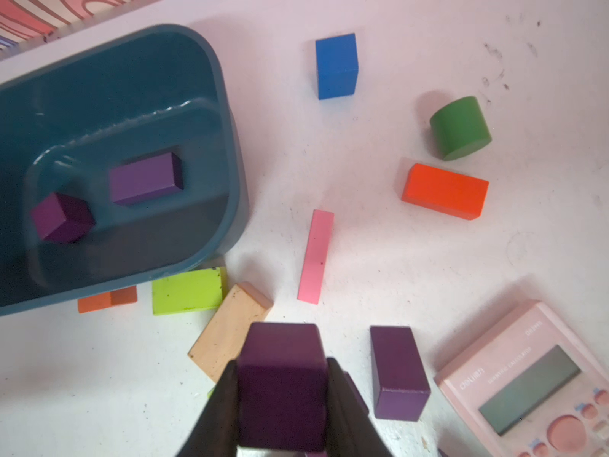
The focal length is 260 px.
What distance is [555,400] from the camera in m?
0.172

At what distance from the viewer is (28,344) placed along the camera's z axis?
0.219 metres

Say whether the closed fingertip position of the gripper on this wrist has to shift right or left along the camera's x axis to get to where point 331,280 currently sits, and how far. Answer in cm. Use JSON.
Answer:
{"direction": "right", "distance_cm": 2.9}

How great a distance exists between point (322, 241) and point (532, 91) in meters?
0.196

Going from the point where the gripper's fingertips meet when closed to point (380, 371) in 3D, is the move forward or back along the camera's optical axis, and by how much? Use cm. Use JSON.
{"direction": "forward", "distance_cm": 7.8}

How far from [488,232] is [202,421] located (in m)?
0.216

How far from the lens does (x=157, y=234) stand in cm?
22.0

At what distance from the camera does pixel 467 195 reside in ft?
0.637

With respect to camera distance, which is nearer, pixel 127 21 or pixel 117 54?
pixel 117 54

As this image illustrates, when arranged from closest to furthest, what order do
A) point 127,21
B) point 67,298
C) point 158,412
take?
point 67,298 → point 158,412 → point 127,21

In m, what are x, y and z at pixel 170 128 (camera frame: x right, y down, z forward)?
(-0.128, -0.089, 0.232)

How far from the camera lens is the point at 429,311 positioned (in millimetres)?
198

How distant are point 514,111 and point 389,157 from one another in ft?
0.317

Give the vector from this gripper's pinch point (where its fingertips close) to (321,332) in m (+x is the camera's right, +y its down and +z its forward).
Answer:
(0.021, 0.025, 0.106)

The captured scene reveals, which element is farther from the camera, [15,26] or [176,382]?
[15,26]

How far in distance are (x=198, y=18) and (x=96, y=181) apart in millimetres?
184

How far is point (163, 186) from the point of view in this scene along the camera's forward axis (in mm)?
207

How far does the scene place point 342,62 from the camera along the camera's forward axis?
197 millimetres

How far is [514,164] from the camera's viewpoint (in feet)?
0.681

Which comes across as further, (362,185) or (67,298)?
(362,185)

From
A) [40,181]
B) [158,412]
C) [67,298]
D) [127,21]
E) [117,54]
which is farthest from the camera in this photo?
[127,21]

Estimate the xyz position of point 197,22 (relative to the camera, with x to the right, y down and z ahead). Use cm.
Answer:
(-10.9, -19.4, 24.9)

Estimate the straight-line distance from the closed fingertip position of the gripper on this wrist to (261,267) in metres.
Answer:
0.121

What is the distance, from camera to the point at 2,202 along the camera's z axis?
0.702 feet

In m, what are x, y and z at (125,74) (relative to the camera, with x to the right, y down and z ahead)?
(-0.145, -0.116, 0.193)

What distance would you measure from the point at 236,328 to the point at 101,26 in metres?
0.336

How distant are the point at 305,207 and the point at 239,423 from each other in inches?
6.10
